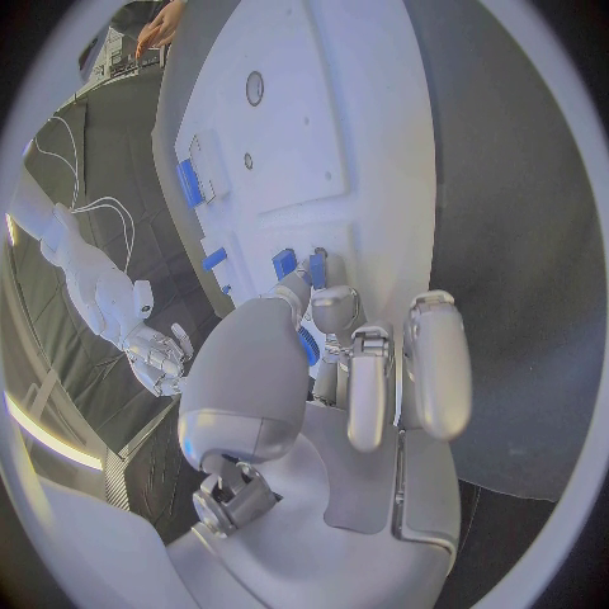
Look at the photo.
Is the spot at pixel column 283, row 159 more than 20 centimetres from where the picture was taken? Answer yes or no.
no
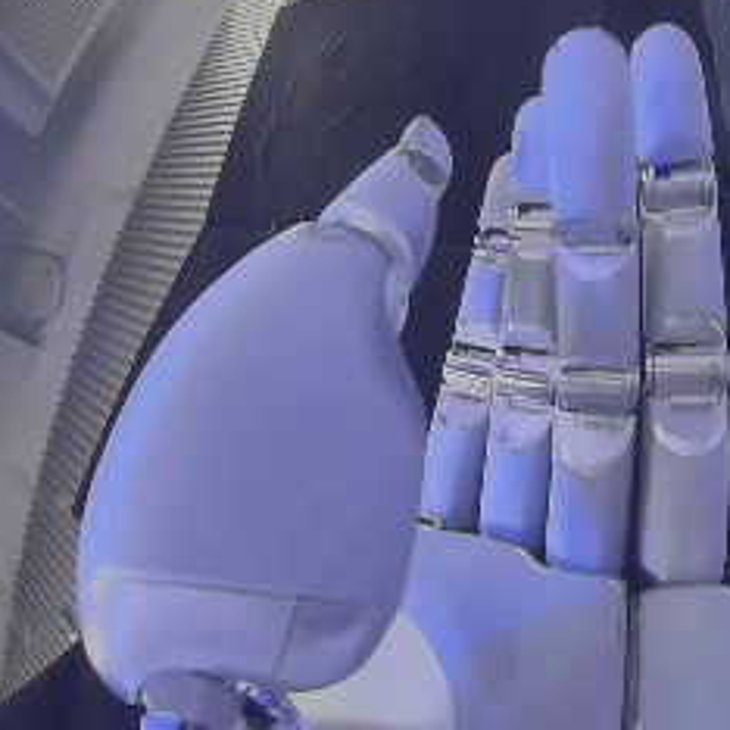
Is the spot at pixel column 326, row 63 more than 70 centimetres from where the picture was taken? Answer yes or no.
yes
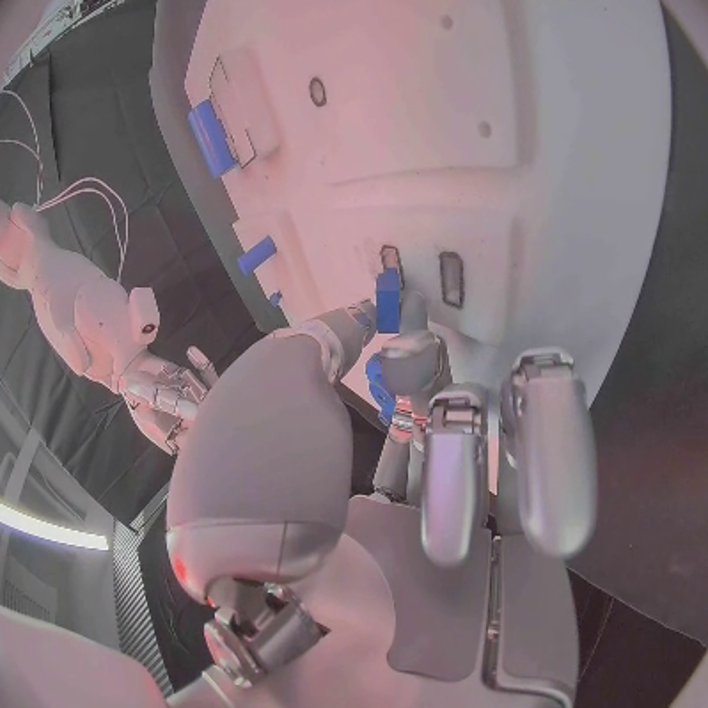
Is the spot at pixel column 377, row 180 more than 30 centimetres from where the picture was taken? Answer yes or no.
no
